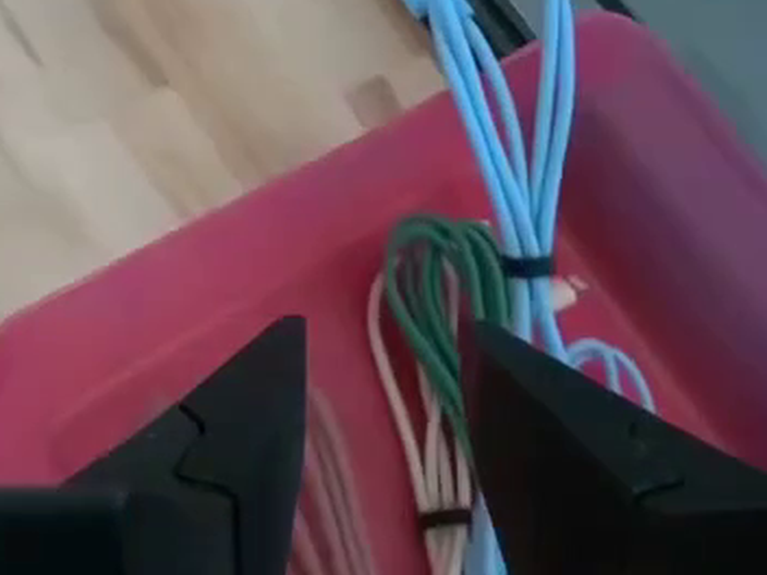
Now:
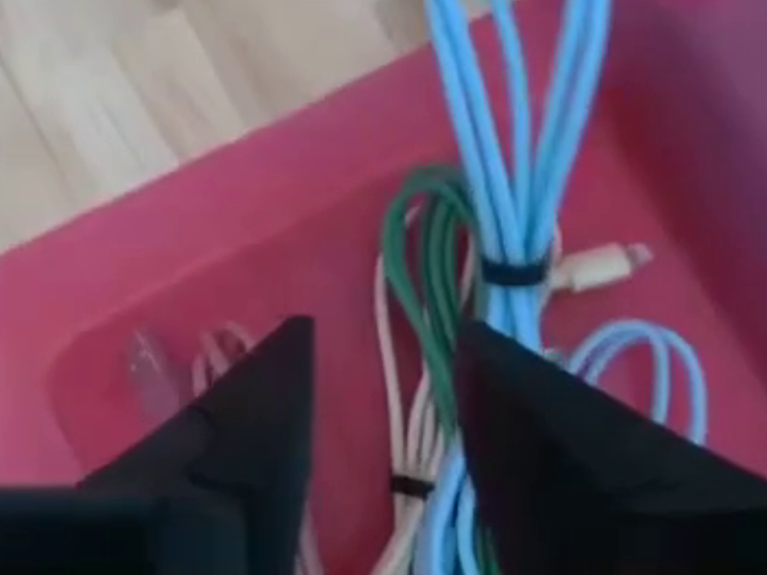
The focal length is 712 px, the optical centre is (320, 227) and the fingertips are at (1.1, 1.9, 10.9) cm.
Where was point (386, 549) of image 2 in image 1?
out of view
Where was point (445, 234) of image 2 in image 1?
[433, 274]
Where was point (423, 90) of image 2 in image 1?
[413, 146]
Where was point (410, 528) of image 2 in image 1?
out of view
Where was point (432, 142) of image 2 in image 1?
[418, 195]
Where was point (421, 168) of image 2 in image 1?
[409, 218]
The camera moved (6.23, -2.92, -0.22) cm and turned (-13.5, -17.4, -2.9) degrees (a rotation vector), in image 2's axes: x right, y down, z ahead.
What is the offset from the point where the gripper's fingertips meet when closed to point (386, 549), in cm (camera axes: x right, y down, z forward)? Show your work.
In image 1: out of view, so can't triangulate
Depth ≈ 17.3 cm
Right of the camera = (x - centre x) × depth / focal length = (386 - 320) × 17.3 / 712 = 1.6 cm
Down from the camera = (y - centre y) × depth / focal length = (549 - 227) × 17.3 / 712 = 7.8 cm
From the fingertips = (right, down, depth) - fingertips = (1.6, 7.8, 17.3) - (1.1, 1.9, 10.9) = (0.5, 5.9, 6.4) cm
If I closed now, would that point be between the fingertips? no
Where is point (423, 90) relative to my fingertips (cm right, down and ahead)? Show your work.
In image 1: (413, 146)
Lens distortion: small
Without the rotation = (413, 146) rotated by (13.5, 17.4, 2.9) degrees = (674, -39)
Disparity in x = 674 - 423 = 251 px
Pixels from centre = 674 - 320 = 354 px
Depth = (focal length × move right - pixels from centre × move ahead) / disparity = (712 × 6.23 - 354 × (-0.22)) / 251 = (4435.76 - (-77.88)) / 251 = 4513.64 / 251 = 18.0 cm
Right of the camera = (x - centre x) × depth / focal length = (423 - 320) × 18.0 / 712 = 2.6 cm
Down from the camera = (y - centre y) × depth / focal length = (90 - 227) × 18.0 / 712 = -3.5 cm
From the fingertips = (right, down, depth) - fingertips = (2.6, -3.5, 18.0) - (1.1, 1.9, 10.9) = (1.5, -5.4, 7.1) cm
If I closed now, would that point be between the fingertips? no
